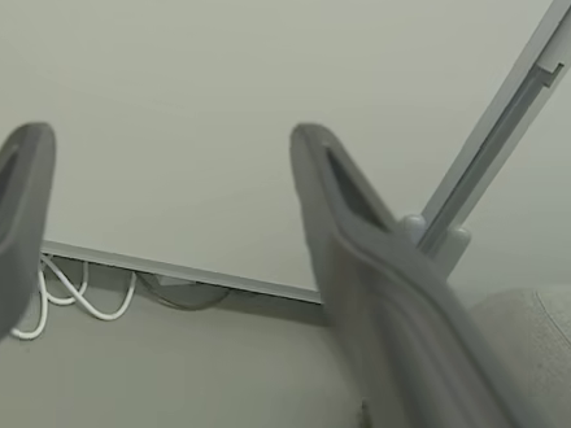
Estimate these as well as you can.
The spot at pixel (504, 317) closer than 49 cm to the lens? No
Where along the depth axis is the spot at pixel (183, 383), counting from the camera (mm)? I'd say 833 mm.
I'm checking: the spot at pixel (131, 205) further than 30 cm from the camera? Yes
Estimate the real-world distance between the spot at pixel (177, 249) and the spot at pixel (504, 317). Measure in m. That's roughly 0.405 m.
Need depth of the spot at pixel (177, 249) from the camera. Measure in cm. It's 86.5 cm away.
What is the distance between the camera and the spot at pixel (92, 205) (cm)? The spot at pixel (92, 205) sits about 78.6 cm away.
